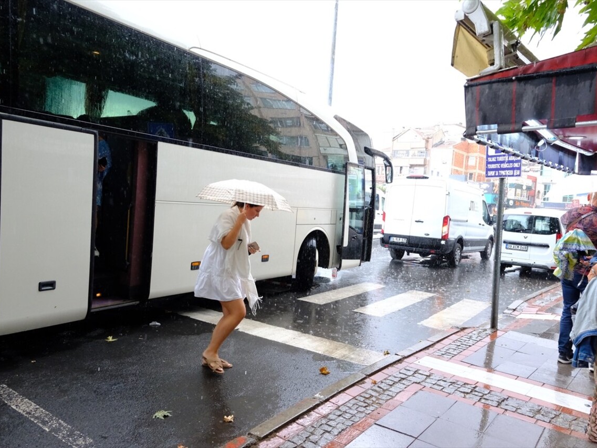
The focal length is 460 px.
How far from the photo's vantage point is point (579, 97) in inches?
121

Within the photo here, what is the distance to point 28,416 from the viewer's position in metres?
3.80

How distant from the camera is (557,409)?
4262 mm

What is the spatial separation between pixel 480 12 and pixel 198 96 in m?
4.10

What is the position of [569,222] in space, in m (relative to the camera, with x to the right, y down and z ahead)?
(3.38, -0.02, 5.66)

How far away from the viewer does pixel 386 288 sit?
34.5ft

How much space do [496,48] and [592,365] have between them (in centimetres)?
392

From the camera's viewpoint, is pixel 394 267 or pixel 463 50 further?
pixel 394 267

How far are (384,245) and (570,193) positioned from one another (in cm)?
758

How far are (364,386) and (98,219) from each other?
15.3ft

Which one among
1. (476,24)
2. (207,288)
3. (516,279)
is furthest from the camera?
(516,279)

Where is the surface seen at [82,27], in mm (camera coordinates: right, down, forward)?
(-2428, -2206, 5209)

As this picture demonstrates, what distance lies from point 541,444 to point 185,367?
137 inches

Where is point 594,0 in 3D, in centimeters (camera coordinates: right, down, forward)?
(244, -184, 375)

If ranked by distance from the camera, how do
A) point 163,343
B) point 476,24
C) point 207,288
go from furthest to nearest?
point 163,343, point 207,288, point 476,24

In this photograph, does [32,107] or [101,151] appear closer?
[32,107]

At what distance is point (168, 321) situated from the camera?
6879mm

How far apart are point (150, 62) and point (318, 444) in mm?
4975

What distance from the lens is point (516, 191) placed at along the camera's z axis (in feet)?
236

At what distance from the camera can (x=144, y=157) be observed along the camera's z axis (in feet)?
20.4

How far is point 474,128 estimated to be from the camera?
3.74 m

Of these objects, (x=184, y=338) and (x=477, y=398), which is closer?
(x=477, y=398)

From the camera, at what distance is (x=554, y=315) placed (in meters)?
8.38
